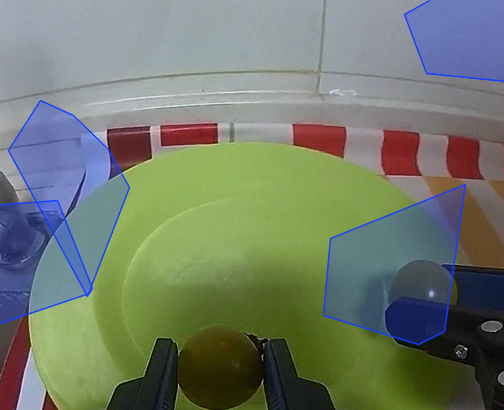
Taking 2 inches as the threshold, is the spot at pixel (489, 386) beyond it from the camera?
yes
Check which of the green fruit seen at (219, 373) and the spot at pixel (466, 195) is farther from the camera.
the spot at pixel (466, 195)
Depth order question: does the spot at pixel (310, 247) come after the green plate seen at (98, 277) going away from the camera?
yes
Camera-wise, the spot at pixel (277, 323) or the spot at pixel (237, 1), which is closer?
the spot at pixel (277, 323)
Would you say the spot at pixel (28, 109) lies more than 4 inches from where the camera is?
yes
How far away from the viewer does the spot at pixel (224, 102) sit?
around 10.8 inches
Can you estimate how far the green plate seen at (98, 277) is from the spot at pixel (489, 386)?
around 6.9 inches
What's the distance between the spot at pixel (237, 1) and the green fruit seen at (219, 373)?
around 9.2 inches
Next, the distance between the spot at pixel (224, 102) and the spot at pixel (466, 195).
around 7.8 inches
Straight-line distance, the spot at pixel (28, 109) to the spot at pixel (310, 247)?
around 9.2 inches
